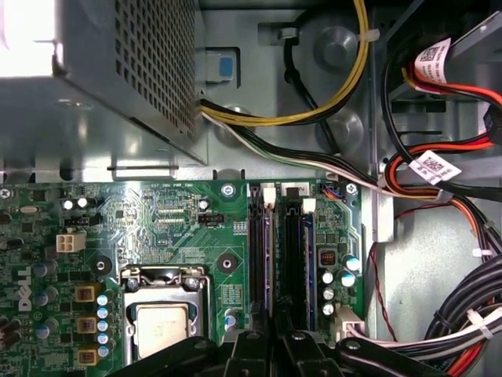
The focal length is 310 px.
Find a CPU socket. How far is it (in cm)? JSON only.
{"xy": [166, 308], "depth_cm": 17.7}
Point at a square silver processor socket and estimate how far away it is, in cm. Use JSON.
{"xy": [162, 323], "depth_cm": 17.7}
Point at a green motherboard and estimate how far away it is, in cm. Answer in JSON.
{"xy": [72, 237], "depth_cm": 17.4}
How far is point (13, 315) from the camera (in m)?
0.183
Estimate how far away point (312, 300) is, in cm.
16.8
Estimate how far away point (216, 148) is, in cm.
19.4
